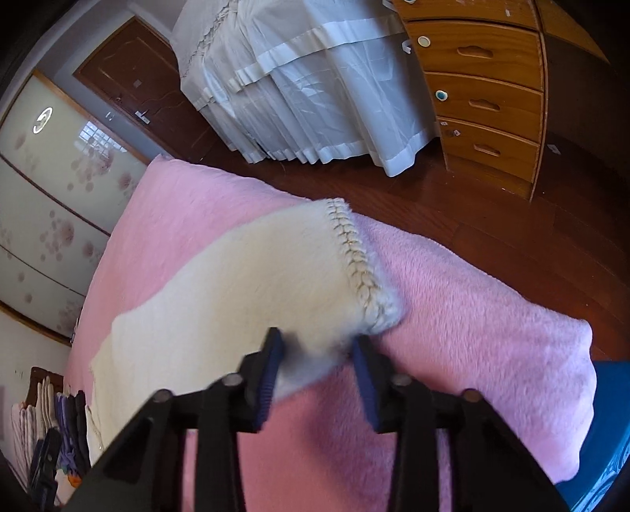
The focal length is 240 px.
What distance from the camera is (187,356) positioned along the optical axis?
0.541 ft

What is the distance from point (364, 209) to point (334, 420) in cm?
80.8

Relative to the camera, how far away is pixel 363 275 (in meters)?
0.120

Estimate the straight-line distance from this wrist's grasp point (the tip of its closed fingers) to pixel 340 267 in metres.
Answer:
0.040

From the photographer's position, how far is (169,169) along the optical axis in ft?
1.668

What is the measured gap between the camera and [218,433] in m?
0.051

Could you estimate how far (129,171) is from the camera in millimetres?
1436

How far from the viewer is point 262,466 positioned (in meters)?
0.099

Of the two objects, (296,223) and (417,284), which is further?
(296,223)

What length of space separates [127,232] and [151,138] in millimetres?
2139

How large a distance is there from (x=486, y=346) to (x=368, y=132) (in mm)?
715

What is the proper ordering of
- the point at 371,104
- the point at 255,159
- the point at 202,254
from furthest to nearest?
1. the point at 255,159
2. the point at 371,104
3. the point at 202,254

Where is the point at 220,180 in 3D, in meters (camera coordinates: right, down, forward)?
(-0.136, -0.128, 0.305)

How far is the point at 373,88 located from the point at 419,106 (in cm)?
23.4

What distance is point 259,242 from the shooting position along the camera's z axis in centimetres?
17.6

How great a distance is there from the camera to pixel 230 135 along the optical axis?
3.823 ft

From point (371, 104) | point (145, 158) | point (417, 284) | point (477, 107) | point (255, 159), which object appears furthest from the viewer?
point (145, 158)

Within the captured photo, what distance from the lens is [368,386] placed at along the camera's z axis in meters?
0.076

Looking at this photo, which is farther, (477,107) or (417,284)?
(477,107)

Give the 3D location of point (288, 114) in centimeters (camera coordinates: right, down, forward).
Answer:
(-10.7, -60.0, 77.8)

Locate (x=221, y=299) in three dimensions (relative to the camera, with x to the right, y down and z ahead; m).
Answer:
(-0.070, 0.021, 0.168)

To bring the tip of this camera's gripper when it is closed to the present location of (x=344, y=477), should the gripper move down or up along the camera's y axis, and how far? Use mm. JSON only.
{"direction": "down", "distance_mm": 57}

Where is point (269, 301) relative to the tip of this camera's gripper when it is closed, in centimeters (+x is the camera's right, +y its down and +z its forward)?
(-2.9, -1.8, 1.3)

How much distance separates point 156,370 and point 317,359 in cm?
18.7

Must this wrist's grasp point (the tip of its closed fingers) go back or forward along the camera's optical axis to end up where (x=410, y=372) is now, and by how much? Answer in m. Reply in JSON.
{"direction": "back", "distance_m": 0.030}

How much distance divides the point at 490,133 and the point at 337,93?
466 millimetres

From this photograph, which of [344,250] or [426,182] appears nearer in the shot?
[344,250]
